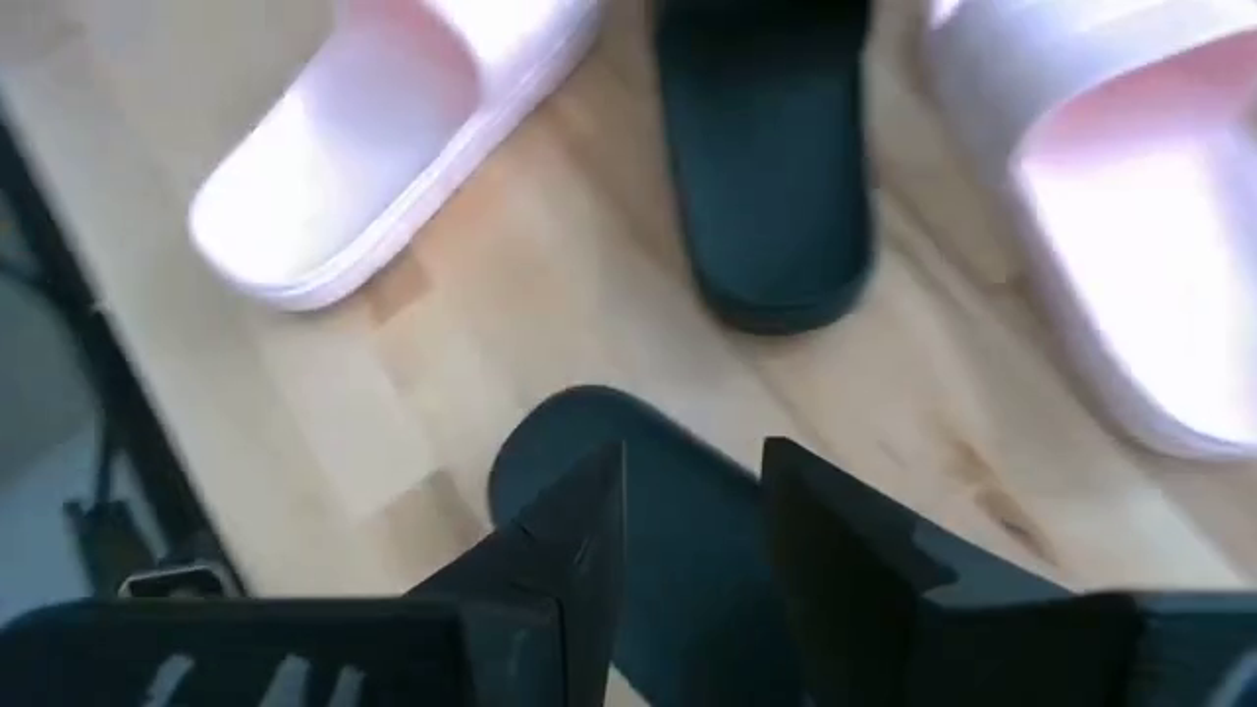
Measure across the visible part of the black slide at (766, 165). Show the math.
Actual size ≈ 7.6 cm
Edges: (672, 167), (865, 164)
Size in the image = √((865 - 672)² + (167 - 164)²) = 193 px
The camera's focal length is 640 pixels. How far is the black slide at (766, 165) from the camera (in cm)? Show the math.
Distance = focal length · actual size / size in the image = 640 · 7.6 / 193 = 25.2 cm
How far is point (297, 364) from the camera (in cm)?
27.9
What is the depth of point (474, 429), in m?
0.27
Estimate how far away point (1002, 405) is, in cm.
25.2
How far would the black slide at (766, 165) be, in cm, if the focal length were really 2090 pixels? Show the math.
Distance = focal length · actual size / size in the image = 2090 · 7.6 / 193 = 82.3 cm
